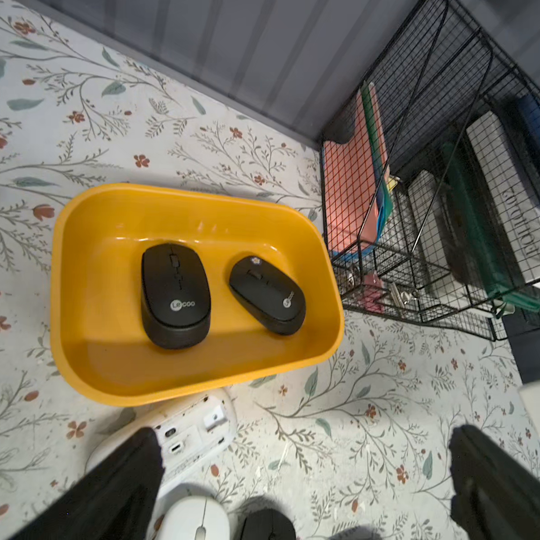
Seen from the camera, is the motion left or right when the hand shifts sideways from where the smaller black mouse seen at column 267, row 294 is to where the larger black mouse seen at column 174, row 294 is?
Left.
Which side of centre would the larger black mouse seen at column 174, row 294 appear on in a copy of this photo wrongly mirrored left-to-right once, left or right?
Right.
